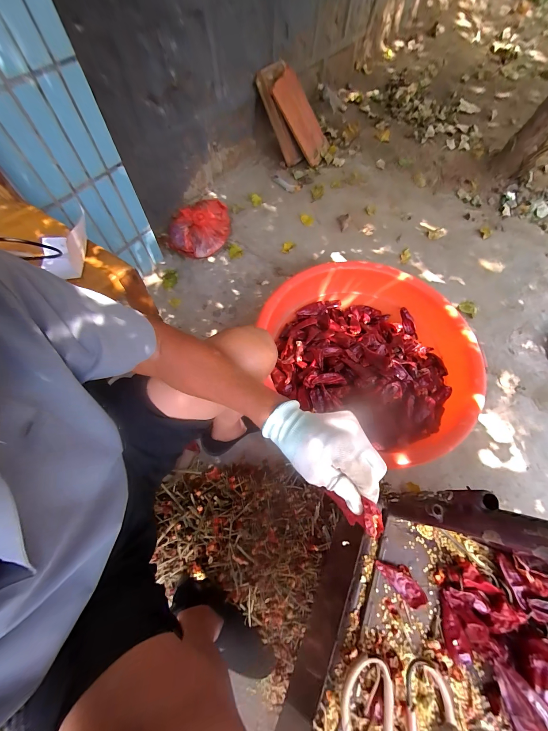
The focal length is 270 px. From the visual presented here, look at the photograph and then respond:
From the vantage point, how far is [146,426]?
1.424 ft

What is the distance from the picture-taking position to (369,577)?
13.35 inches

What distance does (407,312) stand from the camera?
0.822 metres

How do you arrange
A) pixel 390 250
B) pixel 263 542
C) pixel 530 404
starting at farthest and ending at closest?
1. pixel 390 250
2. pixel 530 404
3. pixel 263 542

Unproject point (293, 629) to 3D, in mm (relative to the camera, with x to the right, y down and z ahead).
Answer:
(41, 546, 552)

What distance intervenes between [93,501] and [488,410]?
1.042 m

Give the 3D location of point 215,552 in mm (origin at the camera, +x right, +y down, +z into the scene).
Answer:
(-134, 424, 606)

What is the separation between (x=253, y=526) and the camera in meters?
0.620

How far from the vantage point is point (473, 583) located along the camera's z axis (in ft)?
1.038

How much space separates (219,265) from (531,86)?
208.1 centimetres

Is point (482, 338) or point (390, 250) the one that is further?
point (390, 250)

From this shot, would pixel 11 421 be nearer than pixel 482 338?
Yes

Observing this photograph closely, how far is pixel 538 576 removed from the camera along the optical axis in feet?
1.012

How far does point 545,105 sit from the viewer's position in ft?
3.229

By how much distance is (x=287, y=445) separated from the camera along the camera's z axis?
28.8 centimetres

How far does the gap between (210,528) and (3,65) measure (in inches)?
40.79

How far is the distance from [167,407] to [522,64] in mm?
2739

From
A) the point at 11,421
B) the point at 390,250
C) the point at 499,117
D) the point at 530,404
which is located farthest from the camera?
the point at 499,117

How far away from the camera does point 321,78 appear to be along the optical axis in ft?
4.527

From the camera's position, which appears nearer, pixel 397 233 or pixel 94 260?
pixel 94 260

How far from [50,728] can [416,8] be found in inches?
122.00

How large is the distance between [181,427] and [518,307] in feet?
3.920

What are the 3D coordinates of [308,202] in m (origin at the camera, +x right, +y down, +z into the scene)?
(0.152, -0.726, 1.186)
